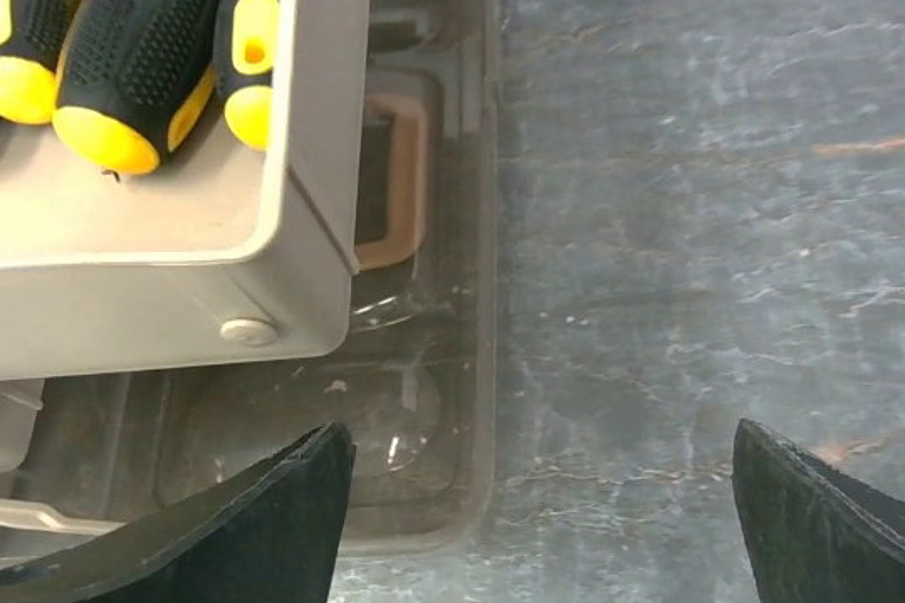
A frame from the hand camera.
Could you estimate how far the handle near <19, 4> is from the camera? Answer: I'd estimate 163 mm.
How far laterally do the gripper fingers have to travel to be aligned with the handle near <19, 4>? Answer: About 119 mm to the left, I think.
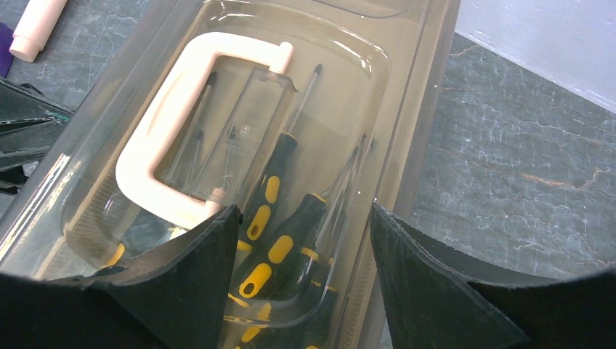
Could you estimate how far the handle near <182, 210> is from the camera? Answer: I'd estimate 147 mm.
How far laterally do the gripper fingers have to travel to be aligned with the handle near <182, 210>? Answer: About 57 mm to the left, I think.
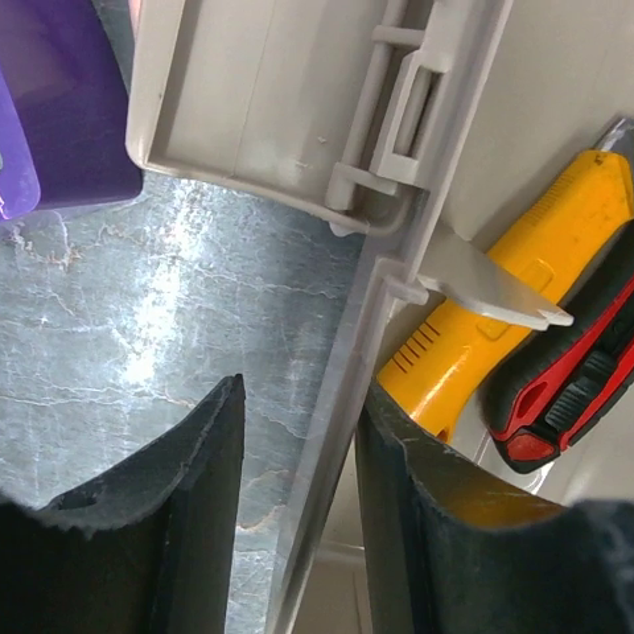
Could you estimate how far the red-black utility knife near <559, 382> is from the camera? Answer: I'd estimate 192 mm.
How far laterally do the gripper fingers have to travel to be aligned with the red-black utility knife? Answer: About 87 mm to the right, I think.
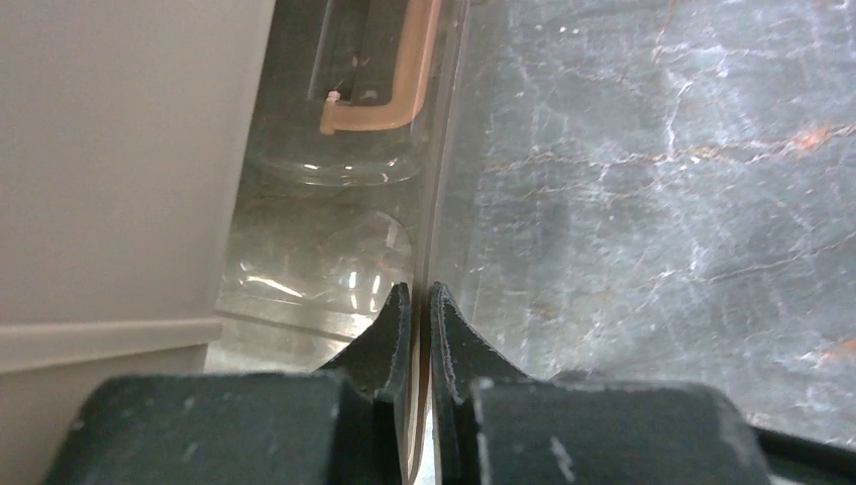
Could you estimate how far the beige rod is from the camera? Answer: I'd estimate 265 mm.
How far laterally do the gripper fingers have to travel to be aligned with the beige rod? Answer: About 49 mm to the left, I think.
